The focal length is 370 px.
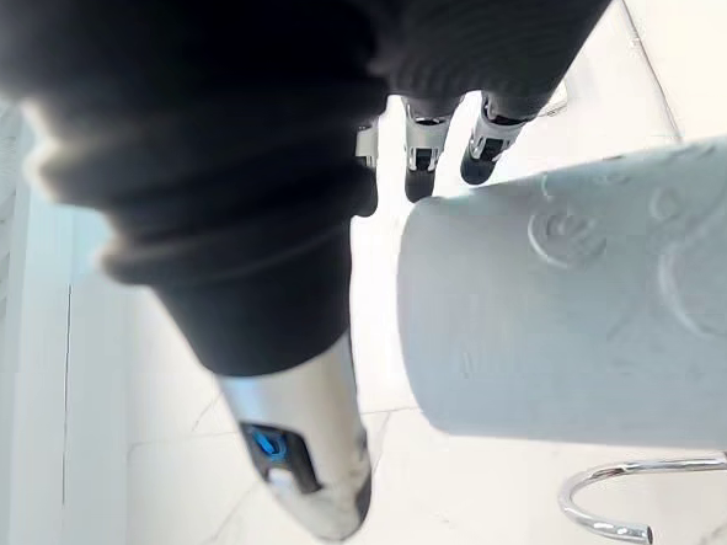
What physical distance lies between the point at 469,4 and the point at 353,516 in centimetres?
10.1

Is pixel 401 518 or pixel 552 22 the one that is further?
pixel 401 518

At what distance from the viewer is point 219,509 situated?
879 millimetres

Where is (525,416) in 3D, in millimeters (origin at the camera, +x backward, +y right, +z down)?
(-83, 37, 33)

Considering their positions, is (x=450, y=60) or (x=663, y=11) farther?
(x=663, y=11)

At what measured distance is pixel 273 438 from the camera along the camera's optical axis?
66 mm

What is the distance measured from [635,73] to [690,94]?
194 millimetres

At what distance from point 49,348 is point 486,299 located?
138.2cm

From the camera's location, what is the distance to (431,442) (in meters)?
0.717

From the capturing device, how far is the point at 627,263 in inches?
2.80

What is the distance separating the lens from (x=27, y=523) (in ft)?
2.869

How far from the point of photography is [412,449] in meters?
0.733

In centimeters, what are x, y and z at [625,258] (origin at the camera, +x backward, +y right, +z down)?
(-7.1, 5.0, -0.2)

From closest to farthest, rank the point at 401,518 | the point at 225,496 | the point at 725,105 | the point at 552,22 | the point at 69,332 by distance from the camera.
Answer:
the point at 552,22
the point at 725,105
the point at 401,518
the point at 225,496
the point at 69,332

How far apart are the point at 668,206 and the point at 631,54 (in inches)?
36.48

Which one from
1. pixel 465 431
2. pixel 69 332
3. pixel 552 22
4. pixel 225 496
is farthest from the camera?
pixel 69 332

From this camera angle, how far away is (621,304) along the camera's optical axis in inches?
2.78

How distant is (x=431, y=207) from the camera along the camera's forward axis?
0.098m

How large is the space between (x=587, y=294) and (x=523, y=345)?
0.052 feet

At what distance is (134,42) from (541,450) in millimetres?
736

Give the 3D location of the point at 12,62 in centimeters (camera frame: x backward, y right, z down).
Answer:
(-4.1, -3.9, -2.3)

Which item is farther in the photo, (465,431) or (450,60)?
(465,431)

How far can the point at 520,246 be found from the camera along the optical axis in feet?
0.267
